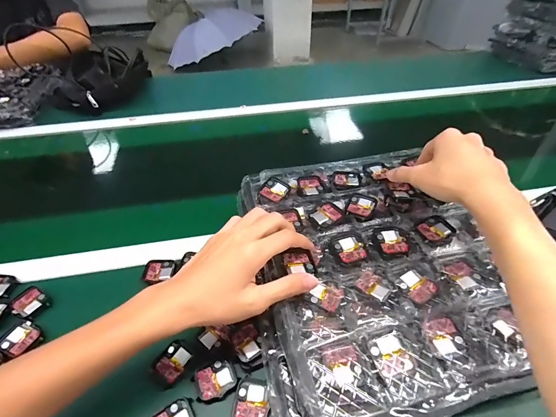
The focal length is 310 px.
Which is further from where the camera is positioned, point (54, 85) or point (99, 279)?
point (54, 85)

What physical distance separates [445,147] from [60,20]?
1.088 m

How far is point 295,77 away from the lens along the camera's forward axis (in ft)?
3.389

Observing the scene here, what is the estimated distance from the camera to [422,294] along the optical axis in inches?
13.47

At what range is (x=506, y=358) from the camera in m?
0.282

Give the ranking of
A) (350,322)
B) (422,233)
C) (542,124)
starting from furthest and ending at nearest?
1. (542,124)
2. (422,233)
3. (350,322)

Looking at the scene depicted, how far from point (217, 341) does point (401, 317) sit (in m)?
0.211

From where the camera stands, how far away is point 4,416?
0.231m

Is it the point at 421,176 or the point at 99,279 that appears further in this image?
the point at 99,279

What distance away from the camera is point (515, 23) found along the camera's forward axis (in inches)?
41.37

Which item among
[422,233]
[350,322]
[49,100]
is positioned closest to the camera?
[350,322]

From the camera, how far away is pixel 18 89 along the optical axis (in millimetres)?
780

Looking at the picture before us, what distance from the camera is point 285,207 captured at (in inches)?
17.06

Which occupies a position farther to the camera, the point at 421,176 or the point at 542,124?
the point at 542,124

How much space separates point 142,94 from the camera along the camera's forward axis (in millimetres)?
898

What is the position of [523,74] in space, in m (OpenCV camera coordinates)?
(0.806, -0.440, 1.032)

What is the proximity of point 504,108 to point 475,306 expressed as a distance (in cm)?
103.3

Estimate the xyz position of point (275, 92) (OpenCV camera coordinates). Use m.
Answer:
(-0.008, -0.384, 1.039)

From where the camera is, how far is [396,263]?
0.364m

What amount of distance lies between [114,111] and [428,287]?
840 mm

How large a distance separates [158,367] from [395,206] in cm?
35.4

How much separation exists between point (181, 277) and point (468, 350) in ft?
0.929

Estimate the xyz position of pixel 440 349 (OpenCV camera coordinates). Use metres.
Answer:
(0.155, 0.134, 0.300)
